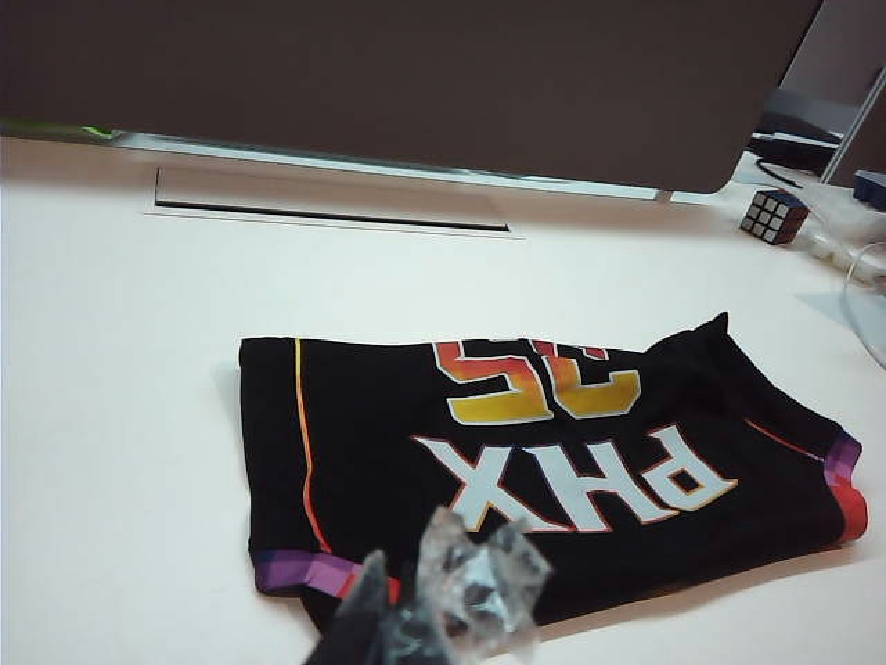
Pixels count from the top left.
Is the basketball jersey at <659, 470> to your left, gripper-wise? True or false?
false
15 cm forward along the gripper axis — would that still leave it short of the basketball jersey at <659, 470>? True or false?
true
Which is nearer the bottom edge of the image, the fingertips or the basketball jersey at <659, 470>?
the fingertips
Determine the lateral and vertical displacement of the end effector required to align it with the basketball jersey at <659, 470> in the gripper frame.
14.6 cm to the right, 21.0 cm down
